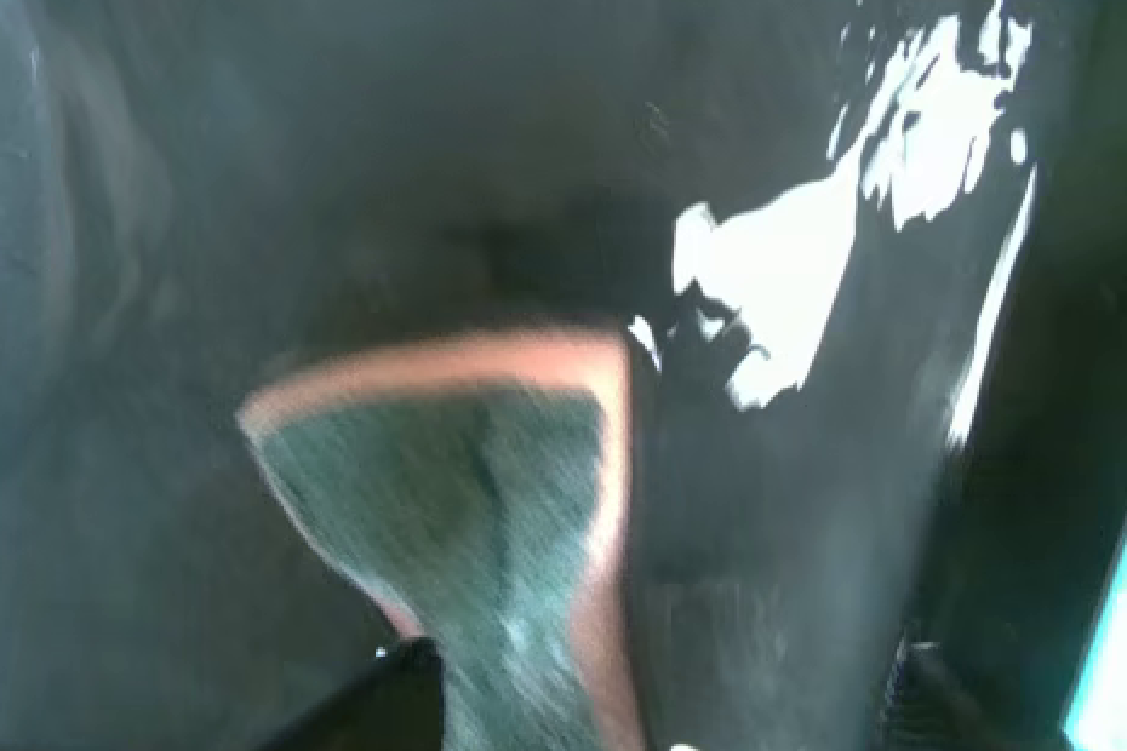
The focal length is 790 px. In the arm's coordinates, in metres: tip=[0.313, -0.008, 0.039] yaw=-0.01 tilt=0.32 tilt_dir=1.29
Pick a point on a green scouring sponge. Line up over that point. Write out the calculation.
Green scouring sponge: at (478, 497)
Spot straight below the gripper: (646, 555)
Gap right in the image ≈ -0.025 m
Gap up in the image ≈ 0.017 m
Image right, in the arm's axes = (cos(yaw), sin(yaw)) = (cos(-0.01), sin(-0.01)) = (1.000, -0.010)
Image up, in the arm's axes = (-sin(yaw), cos(yaw)) = (0.010, 1.000)
Move = gap right × image right + gap up × image up = -0.025 × (1.000, -0.010) + 0.017 × (0.010, 1.000) = (-0.025, 0.017) m
Target = tip + move = (0.313, -0.008) + (-0.025, 0.017) = (0.288, 0.009) m
Distance to move = √((-0.025)² + 0.017²) = 0.030 m
Lined up before moving (within 0.02 m)? 0.030 ≥ 0.02, so no
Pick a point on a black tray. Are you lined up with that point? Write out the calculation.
Black tray: at (139, 207)
Spot straight below the gripper: (646, 555)
Gap right in the image ≈ -0.081 m
Gap up in the image ≈ 0.058 m
Image right, in the arm's axes = (cos(yaw), sin(yaw)) = (cos(-0.01), sin(-0.01)) = (1.000, -0.010)
Image up, in the arm's axes = (-sin(yaw), cos(yaw)) = (0.010, 1.000)
Move = gap right × image right + gap up × image up = -0.081 × (1.000, -0.010) + 0.058 × (0.010, 1.000) = (-0.080, 0.059) m
Target = tip + move = (0.313, -0.008) + (-0.080, 0.059) = (0.233, 0.051) m
Distance to move = √((-0.080)² + 0.059²) = 0.099 m
Lined up (within 0.02 m)? 0.099 ≥ 0.02, so no
